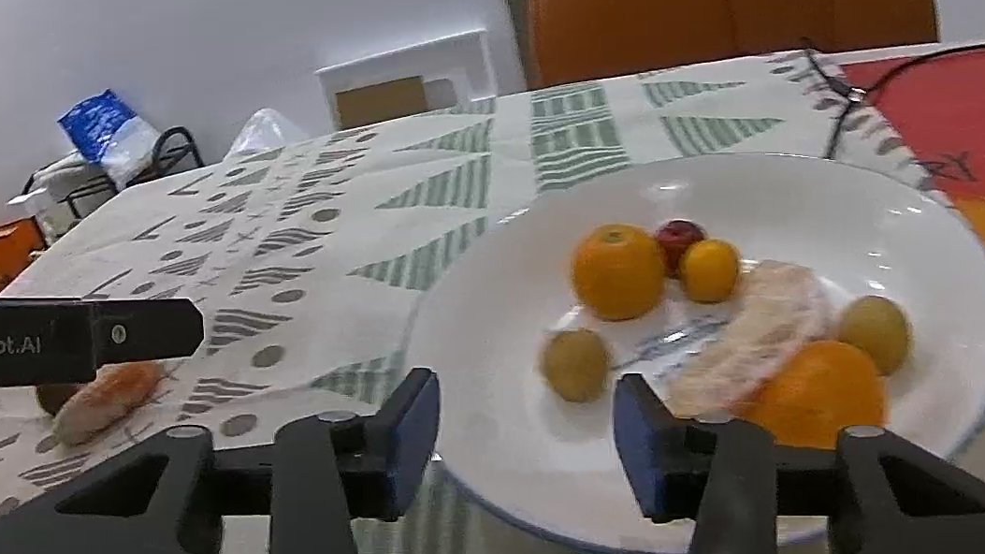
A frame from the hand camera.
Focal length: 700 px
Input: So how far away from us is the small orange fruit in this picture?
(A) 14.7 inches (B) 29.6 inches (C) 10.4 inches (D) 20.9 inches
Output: C
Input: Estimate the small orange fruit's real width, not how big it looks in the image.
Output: 1.0 inches.
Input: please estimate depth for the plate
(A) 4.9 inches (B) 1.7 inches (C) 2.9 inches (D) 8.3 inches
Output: D
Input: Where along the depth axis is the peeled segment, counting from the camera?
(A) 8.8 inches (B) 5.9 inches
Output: A
